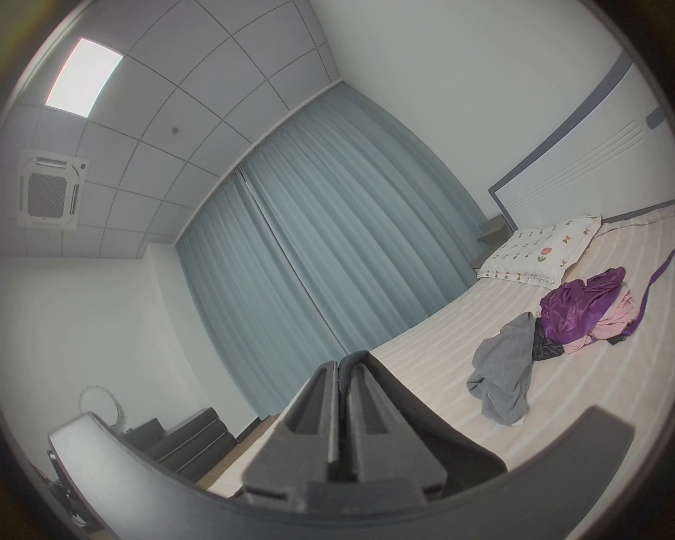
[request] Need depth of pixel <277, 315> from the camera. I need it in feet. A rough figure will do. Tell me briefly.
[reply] 6 feet from the camera.
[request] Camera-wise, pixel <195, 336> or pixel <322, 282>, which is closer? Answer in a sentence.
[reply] I'd say pixel <322, 282>.
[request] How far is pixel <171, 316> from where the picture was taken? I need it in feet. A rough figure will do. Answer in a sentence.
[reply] It's about 6 feet away.
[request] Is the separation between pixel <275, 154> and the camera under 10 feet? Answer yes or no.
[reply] Yes.
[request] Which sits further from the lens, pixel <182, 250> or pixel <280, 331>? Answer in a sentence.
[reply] I'd go with pixel <182, 250>.
